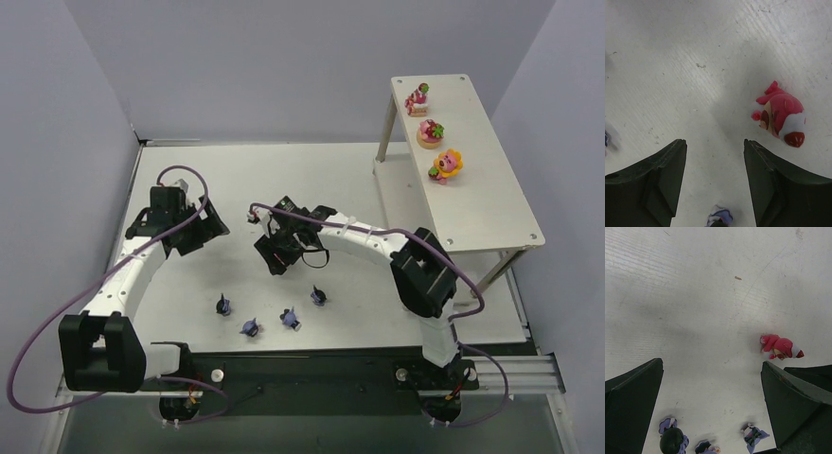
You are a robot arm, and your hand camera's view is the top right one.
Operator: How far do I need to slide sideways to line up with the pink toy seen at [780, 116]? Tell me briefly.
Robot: For the pink toy seen at [780, 116]: 5 centimeters right.
